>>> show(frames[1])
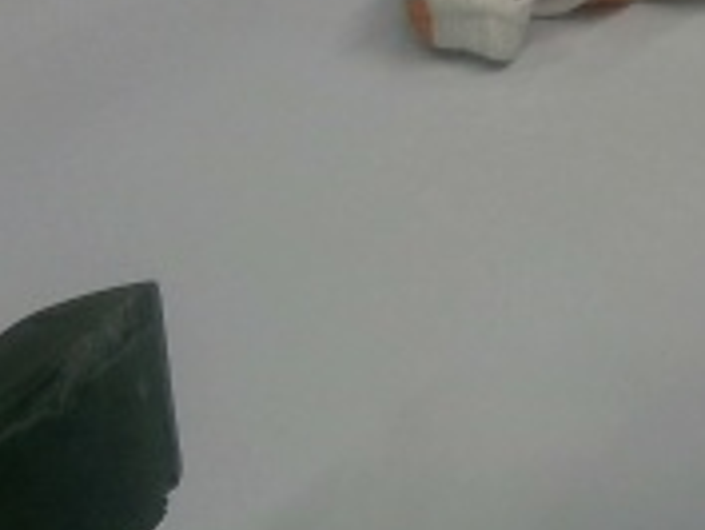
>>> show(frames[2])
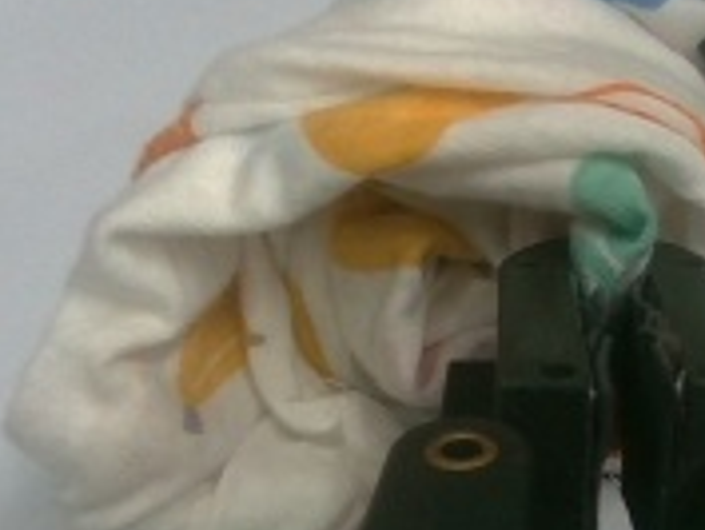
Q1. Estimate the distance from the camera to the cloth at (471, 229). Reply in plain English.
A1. The cloth at (471, 229) lies at roughly 8.9 cm from the camera.

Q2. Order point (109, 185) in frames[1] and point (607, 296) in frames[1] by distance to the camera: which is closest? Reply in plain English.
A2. Of point (109, 185) in frames[1] and point (607, 296) in frames[1], the shallower in depth is point (607, 296) in frames[1].

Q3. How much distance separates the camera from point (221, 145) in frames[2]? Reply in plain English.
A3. As far as I can tell, point (221, 145) in frames[2] is 10.0 cm from the camera.

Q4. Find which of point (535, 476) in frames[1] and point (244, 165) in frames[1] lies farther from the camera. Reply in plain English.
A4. Measured from the camera, the farther of point (535, 476) in frames[1] and point (244, 165) in frames[1] is point (244, 165) in frames[1].

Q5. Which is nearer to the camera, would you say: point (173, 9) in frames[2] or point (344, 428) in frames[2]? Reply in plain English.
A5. The nearer to the camera, of point (173, 9) in frames[2] and point (344, 428) in frames[2], is point (344, 428) in frames[2].

